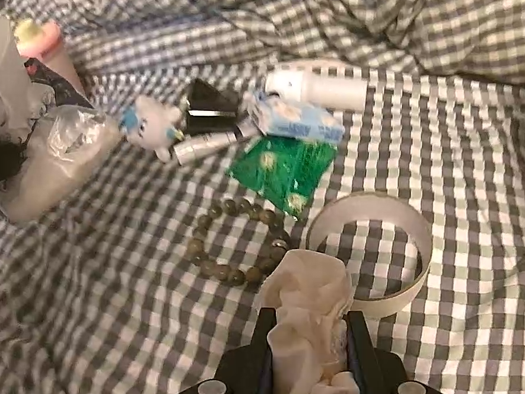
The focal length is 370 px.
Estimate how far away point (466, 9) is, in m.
0.29
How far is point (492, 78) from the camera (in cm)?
33.8
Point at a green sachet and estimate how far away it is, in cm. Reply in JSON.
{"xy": [279, 168], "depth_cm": 28.5}
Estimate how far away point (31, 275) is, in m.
0.26
